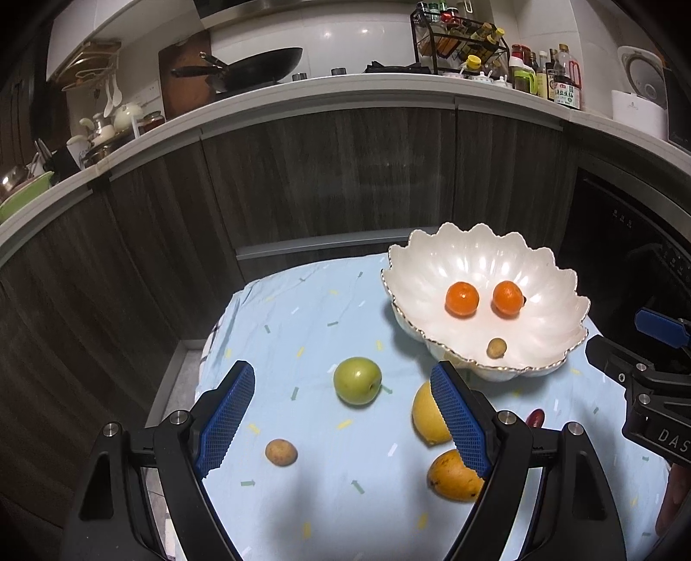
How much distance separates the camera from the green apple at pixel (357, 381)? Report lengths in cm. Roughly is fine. Roughly 24 centimetres from the viewpoint.
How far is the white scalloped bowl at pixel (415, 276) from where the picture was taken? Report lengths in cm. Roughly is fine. The camera is 37 centimetres from the white scalloped bowl at pixel (415, 276).
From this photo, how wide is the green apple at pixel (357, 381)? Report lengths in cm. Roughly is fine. It measures about 5 centimetres.
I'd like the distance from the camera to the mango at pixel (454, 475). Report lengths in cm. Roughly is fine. It's 16 centimetres away.
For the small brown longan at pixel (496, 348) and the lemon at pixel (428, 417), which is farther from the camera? The small brown longan lies farther out.
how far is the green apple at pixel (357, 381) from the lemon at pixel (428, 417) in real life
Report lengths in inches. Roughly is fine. Close to 3 inches.
